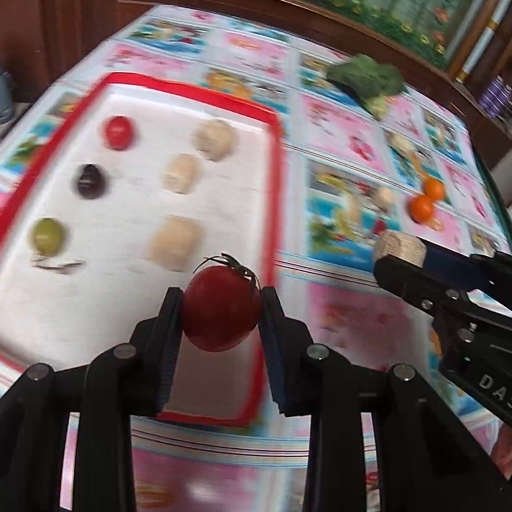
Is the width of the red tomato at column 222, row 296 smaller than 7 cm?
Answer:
yes
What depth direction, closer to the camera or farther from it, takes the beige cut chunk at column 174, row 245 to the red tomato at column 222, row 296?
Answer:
closer
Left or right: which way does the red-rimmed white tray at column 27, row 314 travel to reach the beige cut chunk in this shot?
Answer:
right
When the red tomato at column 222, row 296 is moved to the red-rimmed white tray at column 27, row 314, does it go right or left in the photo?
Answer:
left
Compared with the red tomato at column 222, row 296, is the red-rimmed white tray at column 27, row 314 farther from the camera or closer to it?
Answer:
farther
